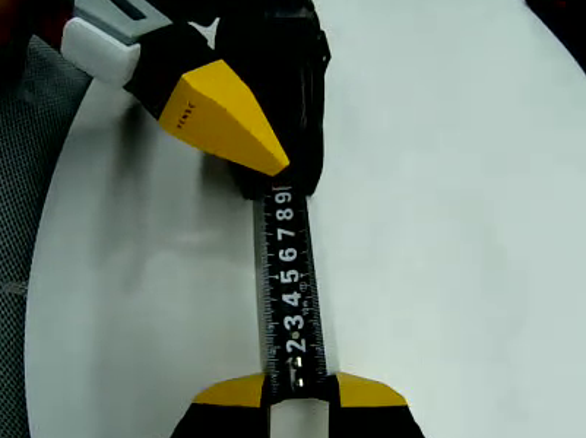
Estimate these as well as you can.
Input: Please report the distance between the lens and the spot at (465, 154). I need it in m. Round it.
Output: 0.17 meters.
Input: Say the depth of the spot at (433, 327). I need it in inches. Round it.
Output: 5 inches.
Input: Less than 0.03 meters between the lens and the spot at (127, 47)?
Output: No.
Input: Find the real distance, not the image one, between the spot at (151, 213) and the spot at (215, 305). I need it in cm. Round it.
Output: 7 centimeters.
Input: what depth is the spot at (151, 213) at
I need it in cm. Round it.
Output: 17 centimeters.
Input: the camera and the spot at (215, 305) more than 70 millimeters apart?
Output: Yes.
